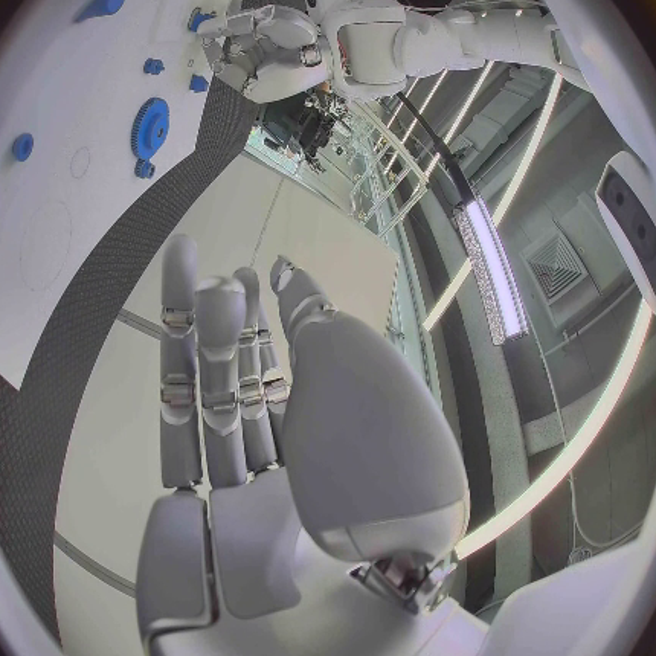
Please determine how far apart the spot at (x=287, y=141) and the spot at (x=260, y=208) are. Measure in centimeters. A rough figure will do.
80 cm.
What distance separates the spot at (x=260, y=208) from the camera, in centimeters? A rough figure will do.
117 cm.
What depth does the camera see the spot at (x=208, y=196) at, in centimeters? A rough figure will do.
105 cm.
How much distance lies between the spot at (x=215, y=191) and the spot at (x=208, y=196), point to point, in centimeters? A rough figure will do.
5 cm.
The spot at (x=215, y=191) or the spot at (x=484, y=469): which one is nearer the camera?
The spot at (x=215, y=191).
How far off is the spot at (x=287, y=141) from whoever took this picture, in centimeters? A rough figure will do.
152 cm.
